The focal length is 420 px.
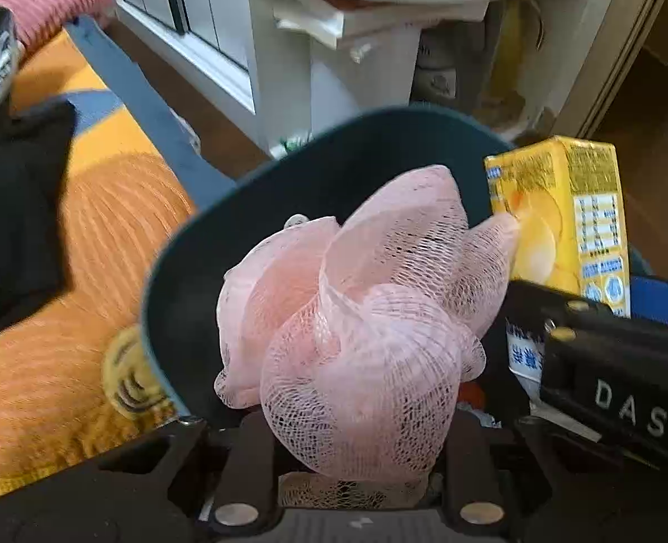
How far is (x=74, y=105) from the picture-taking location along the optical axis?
1.090 ft

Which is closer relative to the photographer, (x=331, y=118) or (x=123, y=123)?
(x=123, y=123)

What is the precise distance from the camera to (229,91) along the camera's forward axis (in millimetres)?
816

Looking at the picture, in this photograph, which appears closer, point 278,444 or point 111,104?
point 278,444

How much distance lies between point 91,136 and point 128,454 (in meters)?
0.329

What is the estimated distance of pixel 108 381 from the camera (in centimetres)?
24.4

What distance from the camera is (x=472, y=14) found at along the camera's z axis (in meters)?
0.528

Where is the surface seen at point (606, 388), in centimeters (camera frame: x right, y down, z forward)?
(6.3, 2.7, 8.0)

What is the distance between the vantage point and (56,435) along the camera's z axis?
0.750 feet

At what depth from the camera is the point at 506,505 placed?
57 mm

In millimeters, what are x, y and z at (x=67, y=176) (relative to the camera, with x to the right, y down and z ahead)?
(-219, -80, 288)

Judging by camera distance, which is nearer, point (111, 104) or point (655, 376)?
point (655, 376)

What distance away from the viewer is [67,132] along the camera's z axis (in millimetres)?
307

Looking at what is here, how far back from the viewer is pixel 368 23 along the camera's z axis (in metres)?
0.477

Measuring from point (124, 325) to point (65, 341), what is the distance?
0.045 m

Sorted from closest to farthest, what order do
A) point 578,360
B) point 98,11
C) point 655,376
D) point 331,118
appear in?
point 655,376 < point 578,360 < point 98,11 < point 331,118

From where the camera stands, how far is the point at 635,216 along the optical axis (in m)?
0.777

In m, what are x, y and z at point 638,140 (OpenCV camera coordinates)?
(0.855, -0.387, 0.914)

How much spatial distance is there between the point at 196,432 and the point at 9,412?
0.790 ft

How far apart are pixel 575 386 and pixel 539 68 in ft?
2.956

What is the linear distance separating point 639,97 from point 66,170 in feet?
5.016

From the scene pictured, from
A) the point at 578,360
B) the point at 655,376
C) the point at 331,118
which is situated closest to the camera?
the point at 655,376
